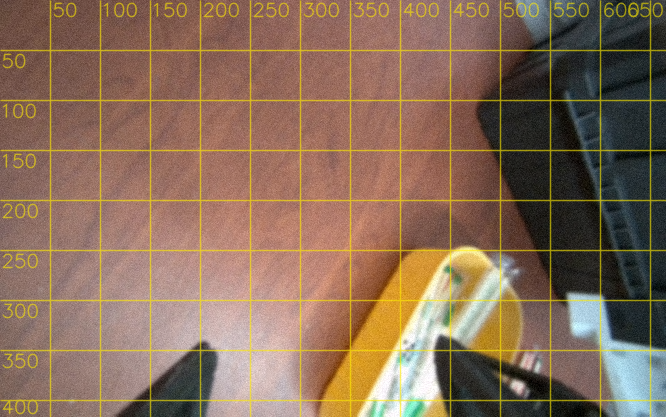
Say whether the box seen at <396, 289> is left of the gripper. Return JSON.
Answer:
{"answer": false}
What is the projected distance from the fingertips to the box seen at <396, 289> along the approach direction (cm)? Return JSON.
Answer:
{"answer_cm": 12.0}
